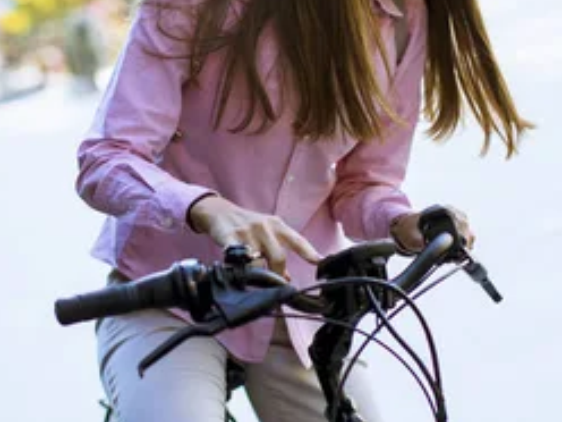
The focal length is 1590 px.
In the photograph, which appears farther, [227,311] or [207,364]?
[207,364]

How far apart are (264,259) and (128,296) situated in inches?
11.8

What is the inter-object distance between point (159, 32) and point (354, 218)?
0.54 meters

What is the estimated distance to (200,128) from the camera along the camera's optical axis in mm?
2948

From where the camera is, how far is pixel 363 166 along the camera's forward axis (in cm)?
312

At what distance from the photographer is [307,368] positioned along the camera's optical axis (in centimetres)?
297

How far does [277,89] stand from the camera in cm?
290

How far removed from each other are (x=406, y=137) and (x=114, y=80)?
63 centimetres

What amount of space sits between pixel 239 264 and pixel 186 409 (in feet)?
1.39

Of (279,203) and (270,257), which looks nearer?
(270,257)

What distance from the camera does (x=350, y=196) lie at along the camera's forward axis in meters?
3.11

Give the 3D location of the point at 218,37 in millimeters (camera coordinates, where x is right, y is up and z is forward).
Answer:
(-112, 312, 2845)

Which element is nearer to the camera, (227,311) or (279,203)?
(227,311)

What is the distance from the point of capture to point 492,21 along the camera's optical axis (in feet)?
74.4

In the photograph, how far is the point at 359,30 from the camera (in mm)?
2856

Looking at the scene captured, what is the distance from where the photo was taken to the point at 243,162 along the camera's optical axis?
9.69ft

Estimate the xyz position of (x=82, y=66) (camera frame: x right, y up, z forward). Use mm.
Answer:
(-3757, 2725, 29880)

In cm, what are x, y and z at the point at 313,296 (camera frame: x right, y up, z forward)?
(5, -13, 245)

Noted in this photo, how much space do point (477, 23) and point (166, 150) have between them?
0.64m

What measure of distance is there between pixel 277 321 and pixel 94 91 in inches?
1089

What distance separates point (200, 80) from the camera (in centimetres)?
289
